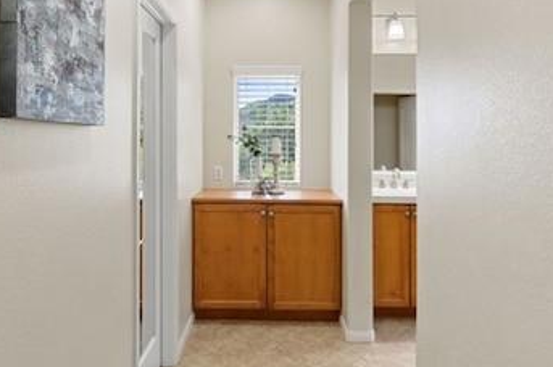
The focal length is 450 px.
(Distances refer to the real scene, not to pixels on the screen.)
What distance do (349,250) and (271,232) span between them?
2.04 ft

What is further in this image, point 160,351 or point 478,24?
point 160,351

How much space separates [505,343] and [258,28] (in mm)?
3397

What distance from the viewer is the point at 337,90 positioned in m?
3.53

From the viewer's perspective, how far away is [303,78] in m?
3.91

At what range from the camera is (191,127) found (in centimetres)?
333

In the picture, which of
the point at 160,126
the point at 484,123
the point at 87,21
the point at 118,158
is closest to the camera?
the point at 484,123

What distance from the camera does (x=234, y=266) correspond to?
344 centimetres

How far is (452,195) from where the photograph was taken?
133 centimetres

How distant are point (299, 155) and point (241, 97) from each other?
0.73 metres

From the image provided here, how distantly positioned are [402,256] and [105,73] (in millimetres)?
2623

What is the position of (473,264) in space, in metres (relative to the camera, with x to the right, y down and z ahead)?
(0.53, 0.22, 1.19)

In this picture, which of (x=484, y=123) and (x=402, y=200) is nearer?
(x=484, y=123)

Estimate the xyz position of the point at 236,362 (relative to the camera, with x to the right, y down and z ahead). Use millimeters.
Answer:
(-247, 1113, 2834)

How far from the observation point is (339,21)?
3397mm

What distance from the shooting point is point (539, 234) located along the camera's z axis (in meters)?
0.89

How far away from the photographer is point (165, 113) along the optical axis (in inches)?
109

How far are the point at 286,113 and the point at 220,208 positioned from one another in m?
1.13

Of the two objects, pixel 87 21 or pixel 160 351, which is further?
pixel 160 351

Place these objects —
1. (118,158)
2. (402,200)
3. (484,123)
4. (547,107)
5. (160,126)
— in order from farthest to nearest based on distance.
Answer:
(402,200) → (160,126) → (118,158) → (484,123) → (547,107)

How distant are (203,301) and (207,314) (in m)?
0.13

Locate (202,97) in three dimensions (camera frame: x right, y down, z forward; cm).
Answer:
(-63, -74, 384)

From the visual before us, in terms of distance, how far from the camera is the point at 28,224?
3.55 ft
